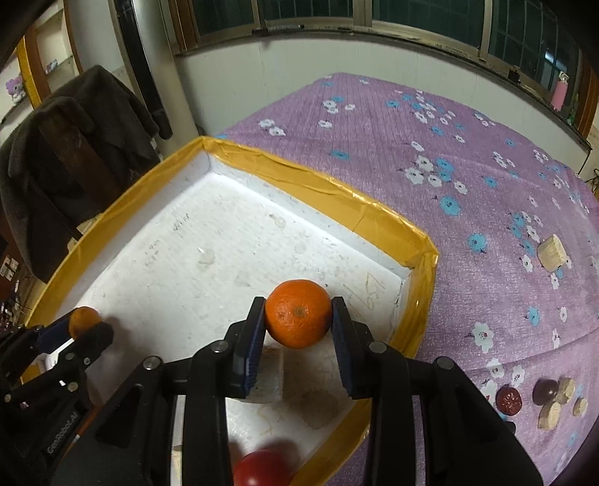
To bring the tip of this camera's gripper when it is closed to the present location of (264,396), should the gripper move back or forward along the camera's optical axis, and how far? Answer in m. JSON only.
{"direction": "back", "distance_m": 0.038}

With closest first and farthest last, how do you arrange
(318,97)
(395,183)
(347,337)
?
(347,337)
(395,183)
(318,97)

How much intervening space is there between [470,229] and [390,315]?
12.0cm

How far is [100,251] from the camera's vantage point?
0.14m

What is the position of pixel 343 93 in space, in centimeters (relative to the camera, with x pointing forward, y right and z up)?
(33.4, 8.1, 26.8)

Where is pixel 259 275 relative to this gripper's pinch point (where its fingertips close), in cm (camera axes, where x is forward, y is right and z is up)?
(2.2, -2.6, 1.7)

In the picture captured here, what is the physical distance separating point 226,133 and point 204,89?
1574mm

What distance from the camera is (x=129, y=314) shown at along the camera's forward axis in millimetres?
134

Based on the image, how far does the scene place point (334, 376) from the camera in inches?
4.56

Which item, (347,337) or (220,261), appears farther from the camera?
(220,261)

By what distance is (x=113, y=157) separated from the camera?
1.907 ft

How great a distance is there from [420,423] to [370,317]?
77mm

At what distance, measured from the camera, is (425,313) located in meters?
0.10

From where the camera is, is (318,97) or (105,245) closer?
(105,245)

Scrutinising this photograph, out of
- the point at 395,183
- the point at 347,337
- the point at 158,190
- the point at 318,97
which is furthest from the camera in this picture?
the point at 318,97

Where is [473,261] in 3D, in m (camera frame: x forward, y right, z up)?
(0.149, 0.146, -0.012)

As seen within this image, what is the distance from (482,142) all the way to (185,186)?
0.43 m

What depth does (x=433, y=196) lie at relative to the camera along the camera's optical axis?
0.19 m

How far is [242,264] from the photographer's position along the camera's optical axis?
0.512 ft

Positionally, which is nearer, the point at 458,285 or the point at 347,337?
the point at 347,337

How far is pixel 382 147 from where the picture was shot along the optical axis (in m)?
0.24

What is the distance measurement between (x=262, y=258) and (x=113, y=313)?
13.1 centimetres

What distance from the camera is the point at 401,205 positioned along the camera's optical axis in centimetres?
18.6

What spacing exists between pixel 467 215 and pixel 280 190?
0.579 ft

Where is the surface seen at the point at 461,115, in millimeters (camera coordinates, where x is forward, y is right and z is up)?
(305, 316, 253)

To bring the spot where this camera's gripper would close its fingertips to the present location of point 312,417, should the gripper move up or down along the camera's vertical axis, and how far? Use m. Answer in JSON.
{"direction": "down", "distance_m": 0.059}

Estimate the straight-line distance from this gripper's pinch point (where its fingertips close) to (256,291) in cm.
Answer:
3.3
